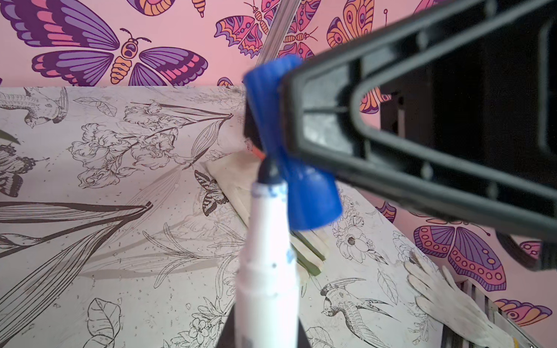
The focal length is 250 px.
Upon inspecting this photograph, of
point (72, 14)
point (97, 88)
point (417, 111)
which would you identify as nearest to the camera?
point (417, 111)

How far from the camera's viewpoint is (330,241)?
466 mm

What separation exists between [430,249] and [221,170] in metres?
0.533

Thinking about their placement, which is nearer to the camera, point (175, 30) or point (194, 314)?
point (194, 314)

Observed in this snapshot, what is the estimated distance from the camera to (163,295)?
273mm

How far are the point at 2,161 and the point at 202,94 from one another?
1.316ft

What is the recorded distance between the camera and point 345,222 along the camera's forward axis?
533mm

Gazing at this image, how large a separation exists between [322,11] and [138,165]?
0.561 metres

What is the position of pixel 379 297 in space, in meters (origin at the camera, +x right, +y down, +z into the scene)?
(0.168, 0.194, 0.432)

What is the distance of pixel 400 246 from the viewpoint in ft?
1.871

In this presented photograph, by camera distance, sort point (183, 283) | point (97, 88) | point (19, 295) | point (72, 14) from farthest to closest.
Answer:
1. point (97, 88)
2. point (72, 14)
3. point (183, 283)
4. point (19, 295)

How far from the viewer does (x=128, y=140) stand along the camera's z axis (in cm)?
40.1

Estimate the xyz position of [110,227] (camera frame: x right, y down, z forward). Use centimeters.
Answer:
(-20.7, 6.2, 29.5)

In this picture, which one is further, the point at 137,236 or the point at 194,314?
the point at 137,236

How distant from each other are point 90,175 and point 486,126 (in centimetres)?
40.7

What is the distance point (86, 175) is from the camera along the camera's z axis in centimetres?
32.5

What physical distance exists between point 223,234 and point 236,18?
499mm

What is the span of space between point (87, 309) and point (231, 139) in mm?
377

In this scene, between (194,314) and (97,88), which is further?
(97,88)

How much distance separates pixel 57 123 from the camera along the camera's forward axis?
358 mm

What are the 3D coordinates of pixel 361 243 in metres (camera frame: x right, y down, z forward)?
(0.162, 0.129, 0.510)

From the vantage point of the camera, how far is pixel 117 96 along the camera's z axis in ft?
1.525

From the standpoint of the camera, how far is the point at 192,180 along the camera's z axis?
1.343 feet
